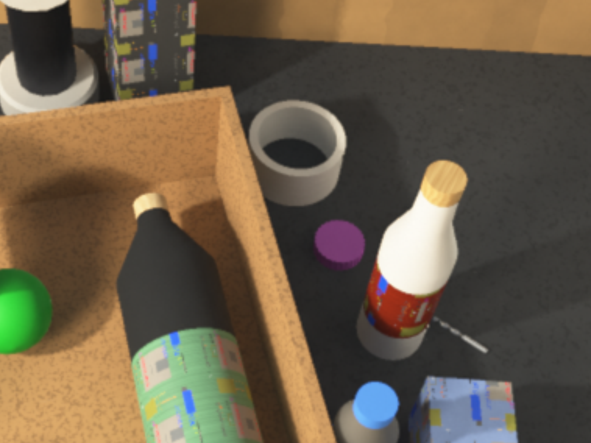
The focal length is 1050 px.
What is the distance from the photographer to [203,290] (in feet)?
2.801

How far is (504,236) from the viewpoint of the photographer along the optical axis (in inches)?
40.21

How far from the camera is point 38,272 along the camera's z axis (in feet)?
3.089

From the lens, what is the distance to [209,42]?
3.691 ft

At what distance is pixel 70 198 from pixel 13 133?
112 mm

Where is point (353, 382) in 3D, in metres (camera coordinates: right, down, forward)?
(0.050, 0.140, 0.916)

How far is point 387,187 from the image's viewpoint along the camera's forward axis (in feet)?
3.411

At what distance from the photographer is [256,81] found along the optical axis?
110.1cm

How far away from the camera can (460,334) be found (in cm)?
94.9

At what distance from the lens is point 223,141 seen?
3.116 ft

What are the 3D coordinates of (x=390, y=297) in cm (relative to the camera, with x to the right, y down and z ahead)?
(7.7, 6.1, 85.3)
